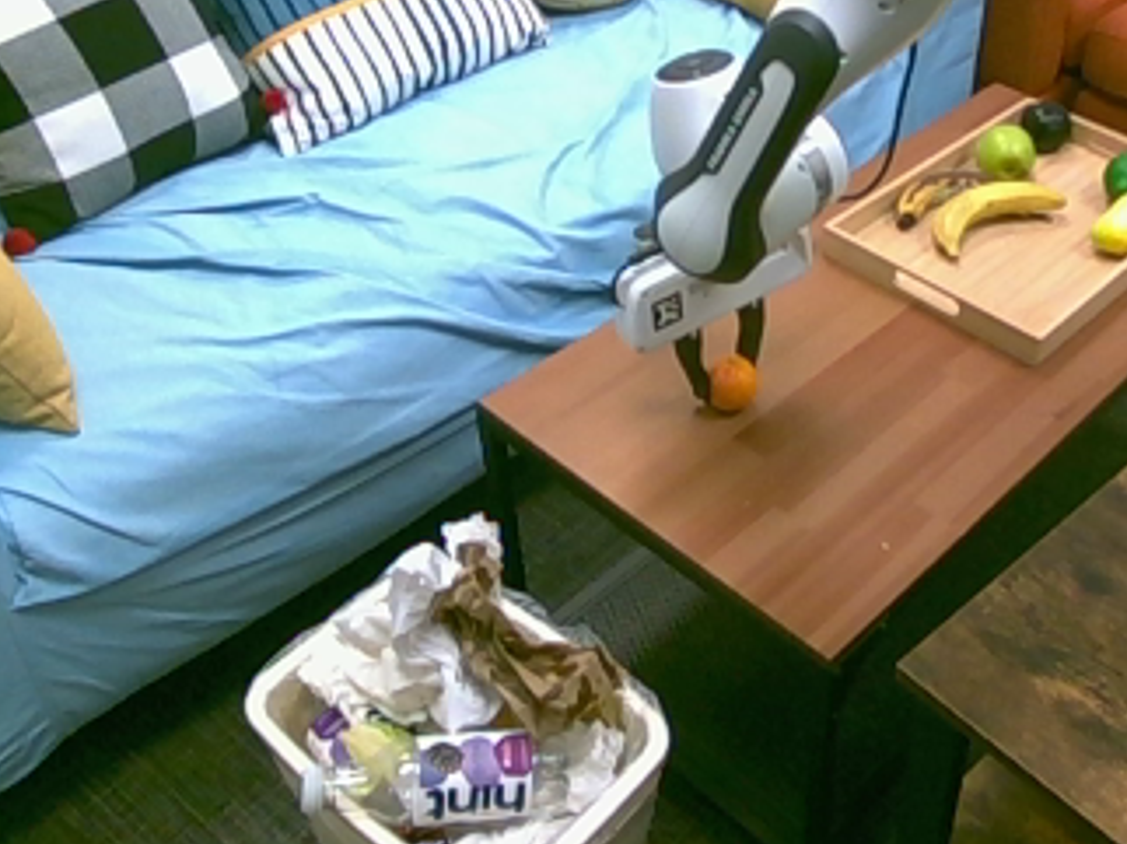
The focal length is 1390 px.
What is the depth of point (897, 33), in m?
0.975
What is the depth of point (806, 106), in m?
0.985
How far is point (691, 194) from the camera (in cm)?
106.4
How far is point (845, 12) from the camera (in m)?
0.961
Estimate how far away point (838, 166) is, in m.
1.139
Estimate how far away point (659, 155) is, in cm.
117.6
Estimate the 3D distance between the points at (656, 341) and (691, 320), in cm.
3.9
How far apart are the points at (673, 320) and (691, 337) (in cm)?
3.9
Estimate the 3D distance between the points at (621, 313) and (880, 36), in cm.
39.4
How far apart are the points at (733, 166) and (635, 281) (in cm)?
22.3
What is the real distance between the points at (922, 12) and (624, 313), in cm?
41.2
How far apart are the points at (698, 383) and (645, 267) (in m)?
0.147
